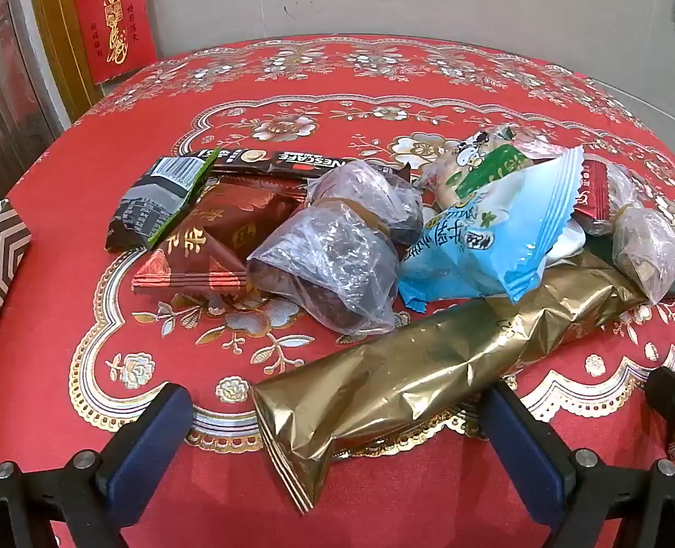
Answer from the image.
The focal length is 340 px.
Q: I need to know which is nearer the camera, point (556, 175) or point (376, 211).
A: It looks like point (556, 175) is nearer.
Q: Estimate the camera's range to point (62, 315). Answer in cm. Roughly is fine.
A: Around 13 cm.
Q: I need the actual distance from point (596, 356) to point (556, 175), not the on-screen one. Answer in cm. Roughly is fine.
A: They're about 10 cm apart.
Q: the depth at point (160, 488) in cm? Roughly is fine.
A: Estimated at 9 cm.
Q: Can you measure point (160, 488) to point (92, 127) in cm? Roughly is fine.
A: About 39 cm, straight-line.
